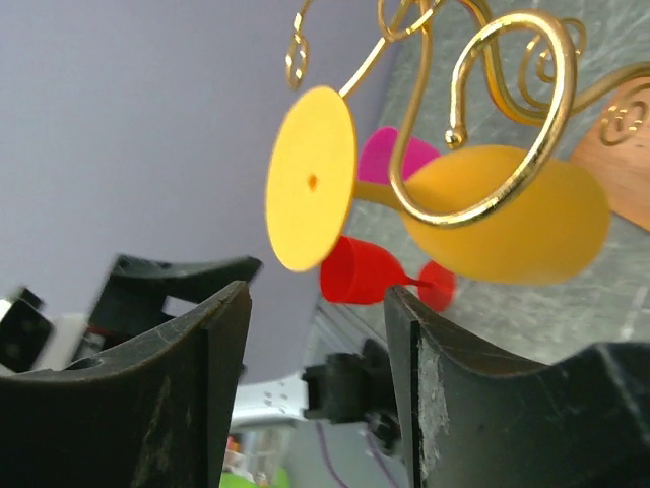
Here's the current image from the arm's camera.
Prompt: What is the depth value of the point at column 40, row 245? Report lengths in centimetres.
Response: 59.6

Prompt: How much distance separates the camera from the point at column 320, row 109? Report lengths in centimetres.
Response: 15.6

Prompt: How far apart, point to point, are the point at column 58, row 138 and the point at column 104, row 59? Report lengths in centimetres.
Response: 13.1

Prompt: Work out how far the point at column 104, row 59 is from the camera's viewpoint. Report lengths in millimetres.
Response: 564

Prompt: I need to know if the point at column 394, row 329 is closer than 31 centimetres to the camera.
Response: yes

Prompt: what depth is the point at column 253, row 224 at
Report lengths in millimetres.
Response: 727

